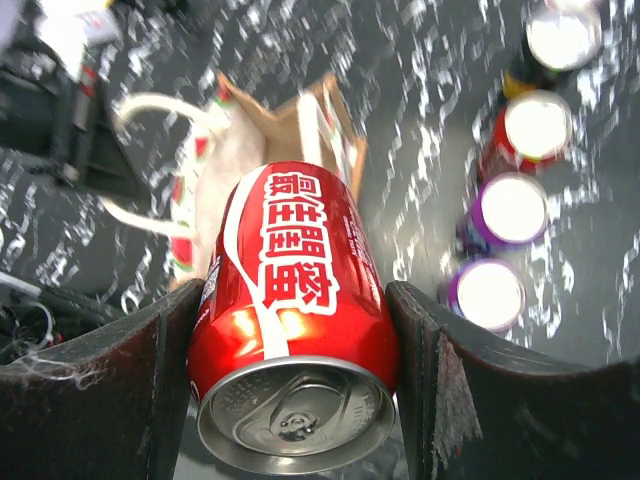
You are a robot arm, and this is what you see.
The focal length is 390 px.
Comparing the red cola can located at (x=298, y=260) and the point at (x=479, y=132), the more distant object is the point at (x=479, y=132).
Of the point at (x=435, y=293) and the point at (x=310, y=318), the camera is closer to the point at (x=310, y=318).
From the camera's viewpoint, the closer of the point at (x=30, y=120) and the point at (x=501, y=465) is the point at (x=501, y=465).
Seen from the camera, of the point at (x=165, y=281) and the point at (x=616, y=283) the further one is the point at (x=165, y=281).
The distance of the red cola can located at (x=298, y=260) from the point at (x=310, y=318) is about 20 millimetres.
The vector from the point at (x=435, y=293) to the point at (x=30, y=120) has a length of 415 millimetres.
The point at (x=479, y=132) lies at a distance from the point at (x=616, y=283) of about 221 millimetres.
